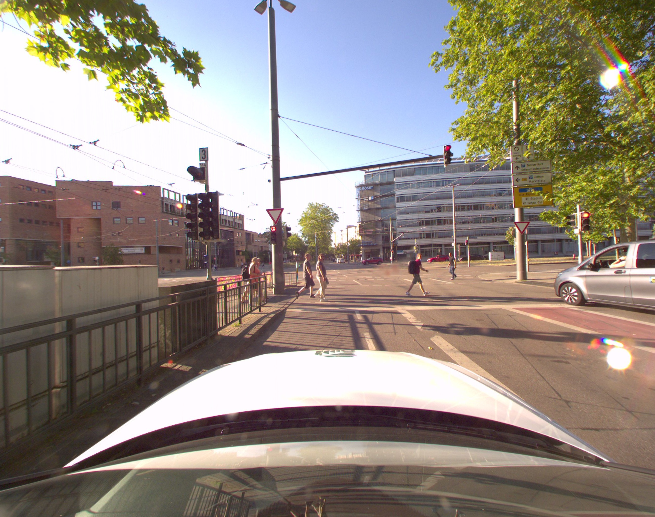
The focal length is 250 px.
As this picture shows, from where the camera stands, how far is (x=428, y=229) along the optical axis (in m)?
62.5

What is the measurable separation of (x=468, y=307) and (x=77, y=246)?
253 feet

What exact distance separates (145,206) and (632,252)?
72.3 metres

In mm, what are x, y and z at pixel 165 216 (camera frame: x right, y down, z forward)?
(-39955, -9714, 58930)

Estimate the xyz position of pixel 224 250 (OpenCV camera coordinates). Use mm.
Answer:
(-33834, -1907, 76951)

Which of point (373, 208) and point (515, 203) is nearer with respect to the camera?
point (515, 203)

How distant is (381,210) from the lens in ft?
221

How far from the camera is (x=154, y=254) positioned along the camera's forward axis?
56633 millimetres

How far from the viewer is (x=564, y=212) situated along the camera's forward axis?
13.8m

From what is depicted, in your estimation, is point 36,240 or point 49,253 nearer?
point 49,253

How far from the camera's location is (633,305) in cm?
597

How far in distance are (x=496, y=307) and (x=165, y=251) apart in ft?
240

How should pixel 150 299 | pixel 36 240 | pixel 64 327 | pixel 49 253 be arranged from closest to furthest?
1. pixel 64 327
2. pixel 150 299
3. pixel 49 253
4. pixel 36 240

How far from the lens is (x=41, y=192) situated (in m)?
55.5

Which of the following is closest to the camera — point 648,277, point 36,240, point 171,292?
point 171,292

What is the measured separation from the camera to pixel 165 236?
192 feet

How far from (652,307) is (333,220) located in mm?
66913

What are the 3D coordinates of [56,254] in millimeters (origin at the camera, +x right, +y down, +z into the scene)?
(-55153, -455, 49124)

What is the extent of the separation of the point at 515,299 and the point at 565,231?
6923mm

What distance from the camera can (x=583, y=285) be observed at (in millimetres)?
7075

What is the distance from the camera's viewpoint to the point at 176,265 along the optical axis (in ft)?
202

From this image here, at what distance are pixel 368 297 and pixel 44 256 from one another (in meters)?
80.8

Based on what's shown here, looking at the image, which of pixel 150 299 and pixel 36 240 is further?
pixel 36 240
